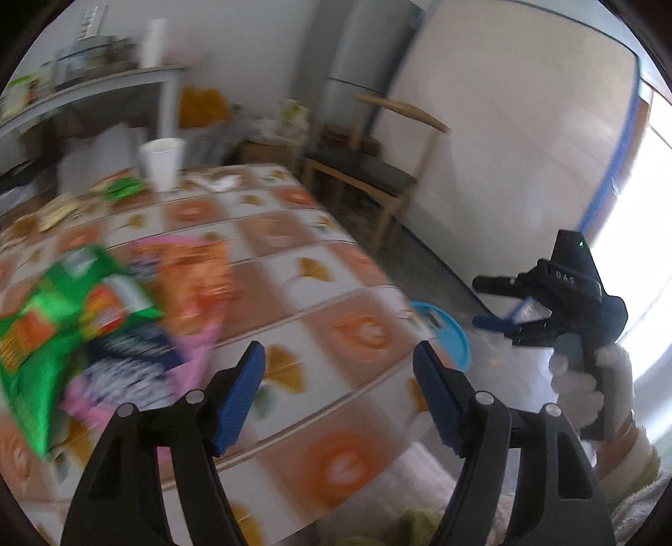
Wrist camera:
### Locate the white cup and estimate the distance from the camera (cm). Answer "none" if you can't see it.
[161, 164], 32.6 cm

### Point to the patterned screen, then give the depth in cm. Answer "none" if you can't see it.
none

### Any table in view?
yes

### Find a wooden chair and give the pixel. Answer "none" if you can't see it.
[370, 167]

